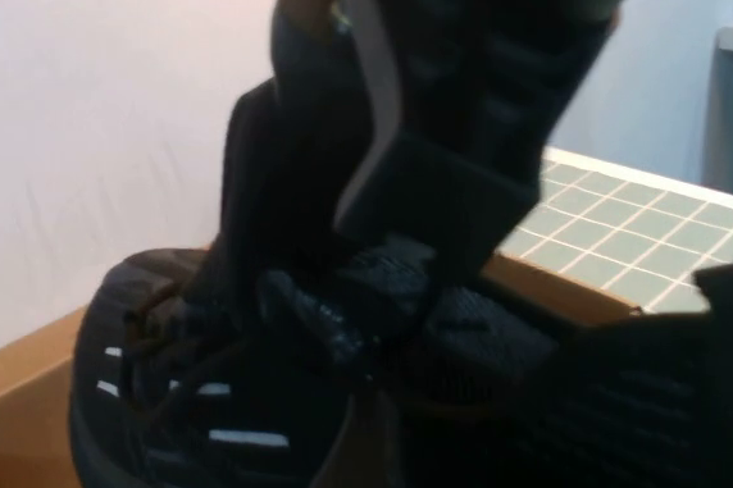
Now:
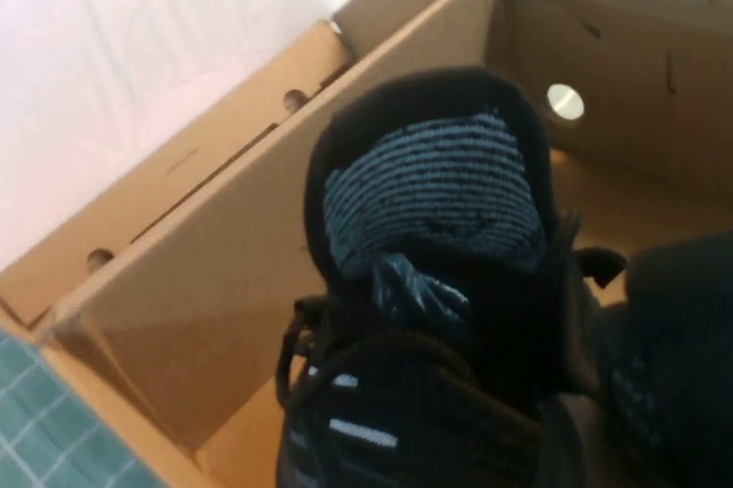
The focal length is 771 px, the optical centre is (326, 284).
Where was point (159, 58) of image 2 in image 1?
[85, 238]
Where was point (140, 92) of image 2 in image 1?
[62, 263]
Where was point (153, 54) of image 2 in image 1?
[79, 234]
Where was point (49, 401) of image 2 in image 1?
out of view
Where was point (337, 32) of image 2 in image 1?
hidden
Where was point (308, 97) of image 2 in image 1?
hidden
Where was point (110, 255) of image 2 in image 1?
[2, 399]
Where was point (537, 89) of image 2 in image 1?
hidden
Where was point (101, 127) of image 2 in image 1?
[20, 286]
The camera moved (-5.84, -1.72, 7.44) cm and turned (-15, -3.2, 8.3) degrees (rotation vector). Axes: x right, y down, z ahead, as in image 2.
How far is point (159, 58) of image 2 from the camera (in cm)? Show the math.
In image 1: (85, 238)
Lens distortion: small
Without the rotation = (85, 238) rotated by (15, 3.2, -8.3) degrees = (103, 65)
Parallax in x = 103 - 159 = -56 px
Pixels from centre = 103 - 326 = -223 px
Depth = (focal length * move right - pixels from centre * move ahead) / parallax = (771 * (-5.84) - (-223) * 7.44) / (-56) = (-4502.64 - (-1659.12)) / (-56) = -2843.52 / (-56) = 50.8 cm
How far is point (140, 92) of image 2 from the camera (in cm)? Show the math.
In image 1: (62, 263)
Lens distortion: small
Without the rotation = (62, 263) rotated by (15, 3.2, -8.3) degrees = (86, 95)
Parallax in x = 86 - 140 = -54 px
Pixels from centre = 86 - 326 = -240 px
Depth = (focal length * move right - pixels from centre * move ahead) / parallax = (771 * (-5.84) - (-240) * 7.44) / (-54) = (-4502.64 - (-1785.6)) / (-54) = -2717.04 / (-54) = 50.3 cm
